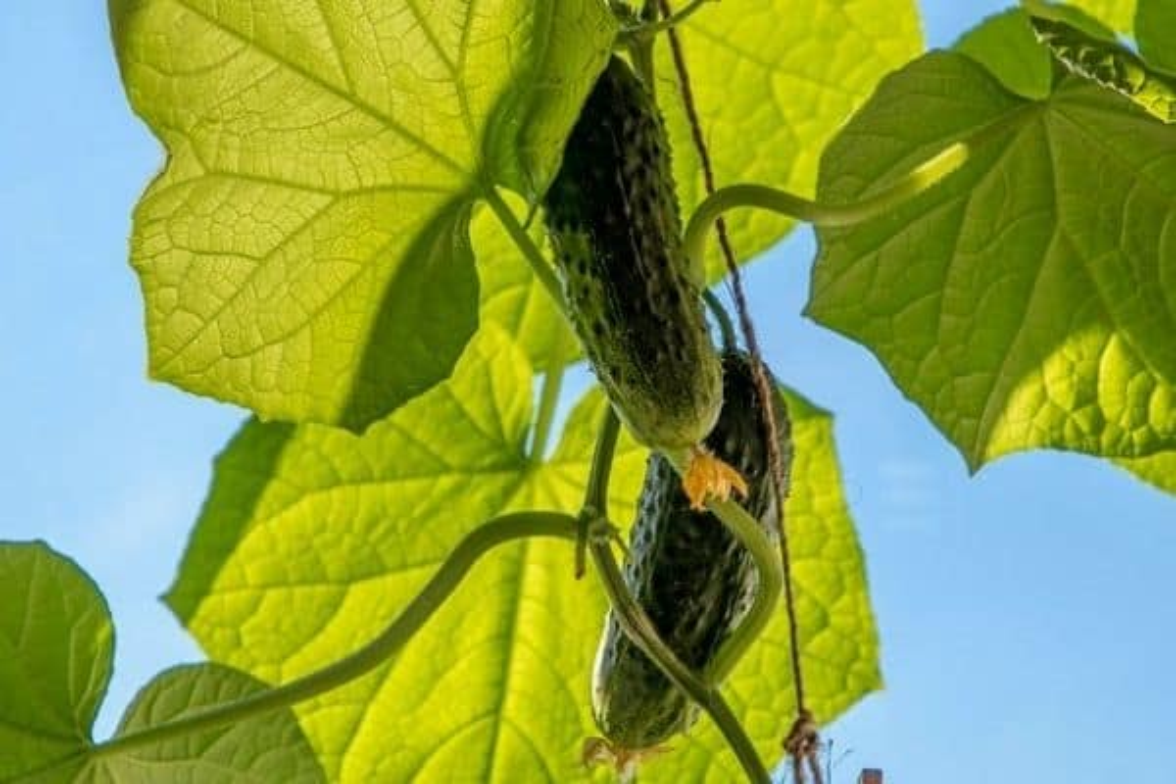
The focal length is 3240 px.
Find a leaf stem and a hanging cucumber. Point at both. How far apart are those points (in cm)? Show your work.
Leaf stem: pixel (375, 645), depth ≈ 96.3 cm
Hanging cucumber: pixel (632, 269), depth ≈ 92.0 cm
Offset across the image ≈ 13.4 cm
Depth offset = 96.3 - 92.0 = 4.3 cm
Total distance = √(offset across the image² + depth offset²) = √(13.4² + 4.3²) = 14.1 cm
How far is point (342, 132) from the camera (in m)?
0.98
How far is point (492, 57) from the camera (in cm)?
95.6
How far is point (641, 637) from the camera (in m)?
0.96
